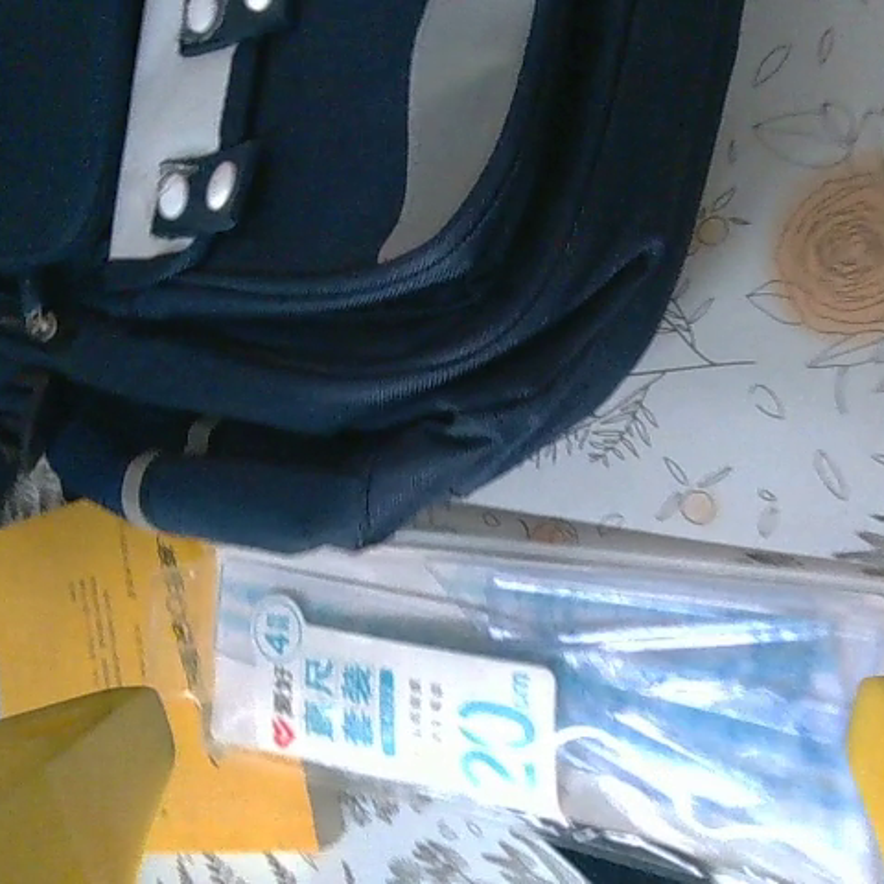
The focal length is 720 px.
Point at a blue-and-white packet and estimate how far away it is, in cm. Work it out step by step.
Position in the image: (533, 691)
Opposite edges: (540, 819), (563, 564)
Apparent span = √((563 - 540)² + (819 - 564)²) = 256 px
Physical span ≈ 7.8 cm
Depth = focal length × physical span / apparent span = 720 × 7.8 / 256 = 21.9 cm
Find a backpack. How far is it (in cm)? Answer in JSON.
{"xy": [367, 221], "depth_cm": 17.2}
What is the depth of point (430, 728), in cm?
21.8
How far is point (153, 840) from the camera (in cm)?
27.4
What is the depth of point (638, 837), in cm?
20.2
